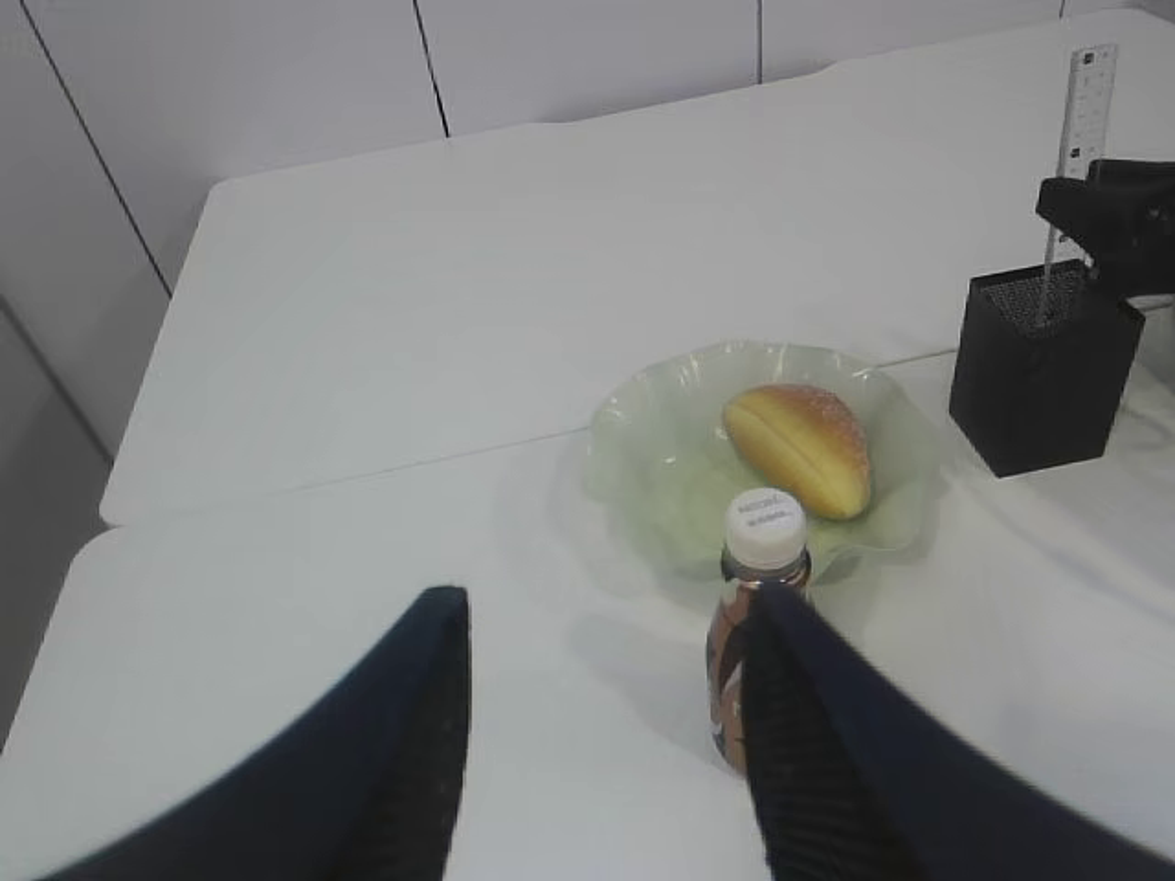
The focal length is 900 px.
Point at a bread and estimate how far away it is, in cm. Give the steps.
Position in the image: (794, 432)
Edge pixels: (749, 392), (869, 497)
Apparent size = √((869 - 749)² + (497 - 392)²) = 159 px
Physical size ≈ 10.0 cm
Distance = focal length · physical size / apparent size = 900 · 10.0 / 159 = 56.6 cm
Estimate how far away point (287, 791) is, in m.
0.07
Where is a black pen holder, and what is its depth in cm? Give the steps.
Position in the image: (1041, 371)
Edge pixels: (1027, 469), (1063, 263)
Apparent size = √((1063 - 1027)² + (469 - 263)²) = 209 px
Physical size ≈ 12.9 cm
Distance = focal length · physical size / apparent size = 900 · 12.9 / 209 = 55.6 cm
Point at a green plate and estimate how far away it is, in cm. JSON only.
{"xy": [663, 467], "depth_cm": 60.7}
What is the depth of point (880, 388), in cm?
58.4
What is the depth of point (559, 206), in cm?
94.1
